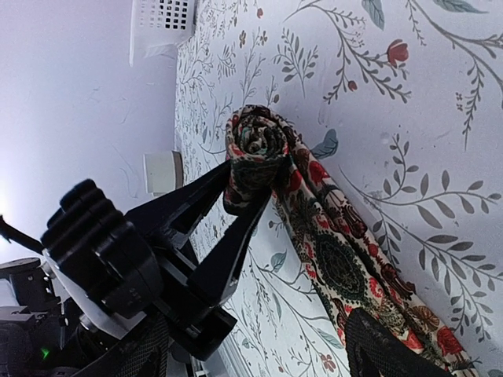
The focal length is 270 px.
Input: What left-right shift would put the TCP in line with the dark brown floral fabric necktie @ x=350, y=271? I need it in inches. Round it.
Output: 2 inches right.
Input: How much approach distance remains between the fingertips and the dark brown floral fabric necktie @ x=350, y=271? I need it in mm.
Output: ~29 millimeters.
